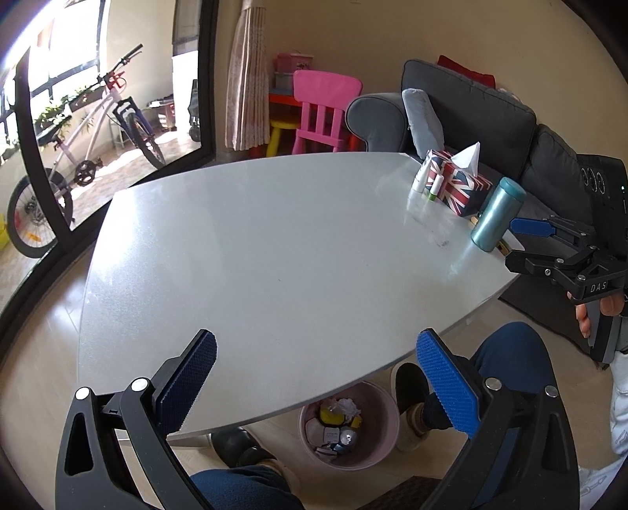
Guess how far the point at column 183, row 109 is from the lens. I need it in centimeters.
The camera is 164.5 cm from the point at column 183, row 109.
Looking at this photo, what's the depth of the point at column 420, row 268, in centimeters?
That's 37.0 cm.
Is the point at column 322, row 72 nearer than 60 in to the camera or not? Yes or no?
yes
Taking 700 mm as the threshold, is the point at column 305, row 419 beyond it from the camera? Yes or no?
no
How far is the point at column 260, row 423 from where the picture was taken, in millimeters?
The camera is 553 mm from the point at column 260, row 423.
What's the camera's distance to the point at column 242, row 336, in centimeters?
About 26.0 cm from the camera.
